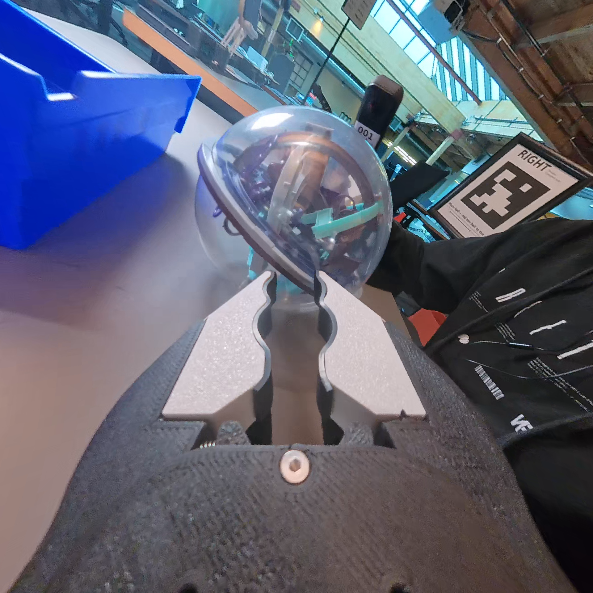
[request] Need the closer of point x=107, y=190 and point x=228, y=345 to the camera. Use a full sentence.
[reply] Of point x=107, y=190 and point x=228, y=345, the shallower in depth is point x=228, y=345.
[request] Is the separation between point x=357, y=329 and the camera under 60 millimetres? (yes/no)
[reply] No.
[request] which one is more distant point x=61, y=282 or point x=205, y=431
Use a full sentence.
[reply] In terms of distance to the camera, between point x=61, y=282 and point x=205, y=431 the larger belongs to point x=61, y=282.
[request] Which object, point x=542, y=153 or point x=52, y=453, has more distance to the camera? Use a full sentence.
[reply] Out of point x=542, y=153 and point x=52, y=453, the one further from the camera is point x=542, y=153.
